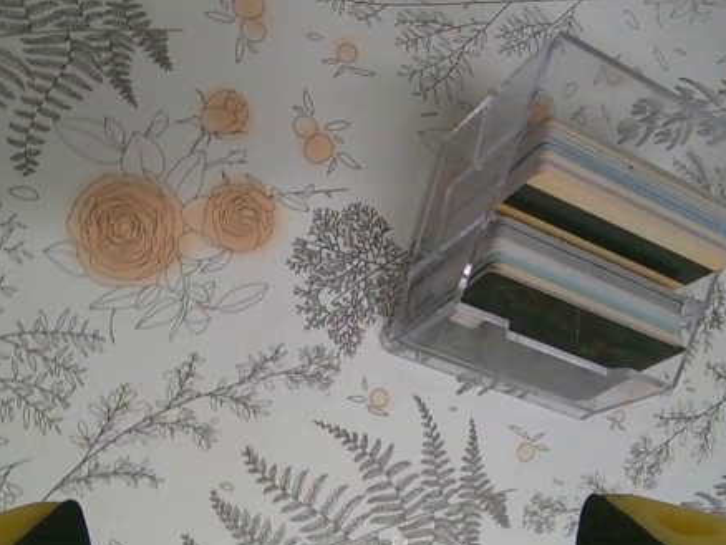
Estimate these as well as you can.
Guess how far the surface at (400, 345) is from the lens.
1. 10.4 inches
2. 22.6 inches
1. 10.4 inches
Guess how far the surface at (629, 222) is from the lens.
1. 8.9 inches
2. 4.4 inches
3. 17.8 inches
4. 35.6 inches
1. 8.9 inches
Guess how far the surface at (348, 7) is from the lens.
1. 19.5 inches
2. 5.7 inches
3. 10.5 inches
3. 10.5 inches
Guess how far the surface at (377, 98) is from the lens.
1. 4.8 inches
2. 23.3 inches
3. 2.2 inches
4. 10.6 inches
4. 10.6 inches
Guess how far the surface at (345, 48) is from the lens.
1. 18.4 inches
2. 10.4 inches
2. 10.4 inches
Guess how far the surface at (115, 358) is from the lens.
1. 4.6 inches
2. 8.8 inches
2. 8.8 inches
